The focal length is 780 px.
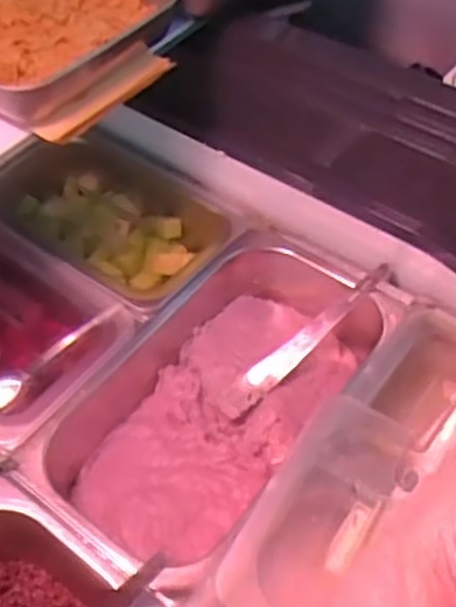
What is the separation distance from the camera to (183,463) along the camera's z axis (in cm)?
65.0

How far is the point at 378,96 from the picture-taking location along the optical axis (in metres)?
0.659

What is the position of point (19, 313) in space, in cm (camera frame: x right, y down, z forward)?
(-19.4, 1.0, 71.0)

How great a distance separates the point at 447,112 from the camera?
2.057 ft

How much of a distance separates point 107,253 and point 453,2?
1.643ft

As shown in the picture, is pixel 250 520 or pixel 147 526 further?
pixel 147 526

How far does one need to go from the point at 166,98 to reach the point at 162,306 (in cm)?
19.9

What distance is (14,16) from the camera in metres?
0.614

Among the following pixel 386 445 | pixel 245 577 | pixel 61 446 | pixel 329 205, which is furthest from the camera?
pixel 329 205

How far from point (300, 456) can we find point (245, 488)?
8.6 centimetres

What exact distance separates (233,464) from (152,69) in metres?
0.327

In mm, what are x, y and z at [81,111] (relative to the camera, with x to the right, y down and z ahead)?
(-110, -144, 569)

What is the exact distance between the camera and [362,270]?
0.736 meters

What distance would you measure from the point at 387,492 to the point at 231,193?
0.337m

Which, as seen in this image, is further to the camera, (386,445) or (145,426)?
(145,426)

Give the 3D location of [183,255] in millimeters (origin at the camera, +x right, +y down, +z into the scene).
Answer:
(-44, -48, 771)

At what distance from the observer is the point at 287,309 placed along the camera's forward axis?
0.758 m

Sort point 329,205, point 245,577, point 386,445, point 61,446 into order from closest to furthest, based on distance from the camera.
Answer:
point 245,577 → point 386,445 → point 61,446 → point 329,205

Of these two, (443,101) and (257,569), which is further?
(443,101)

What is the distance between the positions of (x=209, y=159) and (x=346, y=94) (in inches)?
6.15

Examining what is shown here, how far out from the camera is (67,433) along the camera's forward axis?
65.2cm

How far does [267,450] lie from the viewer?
657 millimetres

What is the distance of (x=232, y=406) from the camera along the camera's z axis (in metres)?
0.679
